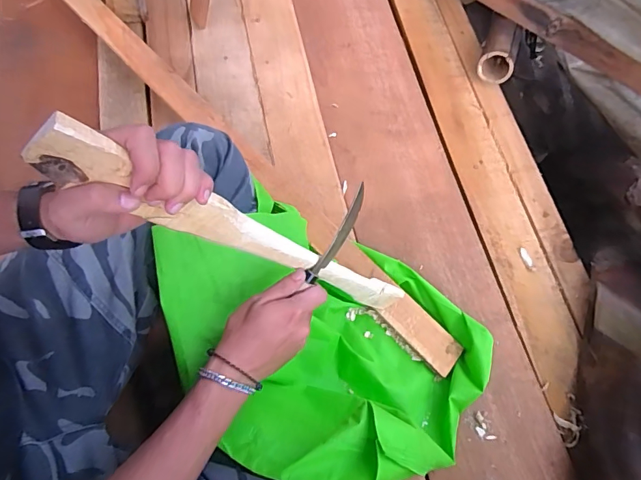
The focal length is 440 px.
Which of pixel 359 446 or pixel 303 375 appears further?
pixel 303 375

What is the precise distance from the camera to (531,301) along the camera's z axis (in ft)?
2.321

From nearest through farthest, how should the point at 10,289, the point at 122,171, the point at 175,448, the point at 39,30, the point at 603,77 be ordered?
the point at 122,171, the point at 175,448, the point at 10,289, the point at 603,77, the point at 39,30

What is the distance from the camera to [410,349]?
0.665 meters

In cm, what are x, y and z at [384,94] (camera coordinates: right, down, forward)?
(12.6, -28.8, 86.3)

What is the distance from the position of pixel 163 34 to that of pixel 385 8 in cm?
47.7

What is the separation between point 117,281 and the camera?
1.701 feet

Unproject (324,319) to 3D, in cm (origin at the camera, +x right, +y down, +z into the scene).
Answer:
(0.5, 11.4, 62.6)

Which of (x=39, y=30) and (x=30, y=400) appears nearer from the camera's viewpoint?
(x=30, y=400)

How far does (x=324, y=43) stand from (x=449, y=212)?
0.449 metres

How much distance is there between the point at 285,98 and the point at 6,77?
58.1cm

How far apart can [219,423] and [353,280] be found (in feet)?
0.751

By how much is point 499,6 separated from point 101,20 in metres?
0.795

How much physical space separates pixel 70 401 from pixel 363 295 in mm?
363

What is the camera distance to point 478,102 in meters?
0.860

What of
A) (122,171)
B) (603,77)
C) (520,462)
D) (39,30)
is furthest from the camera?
(39,30)

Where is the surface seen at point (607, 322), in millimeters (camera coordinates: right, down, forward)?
(415, 120, 631)

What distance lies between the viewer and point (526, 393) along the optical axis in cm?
64.2

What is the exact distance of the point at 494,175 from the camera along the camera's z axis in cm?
79.9

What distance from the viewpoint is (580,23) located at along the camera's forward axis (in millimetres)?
790

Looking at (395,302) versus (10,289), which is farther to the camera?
(395,302)

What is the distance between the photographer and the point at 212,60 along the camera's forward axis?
88.1 cm

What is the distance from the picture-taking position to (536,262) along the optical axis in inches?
28.80
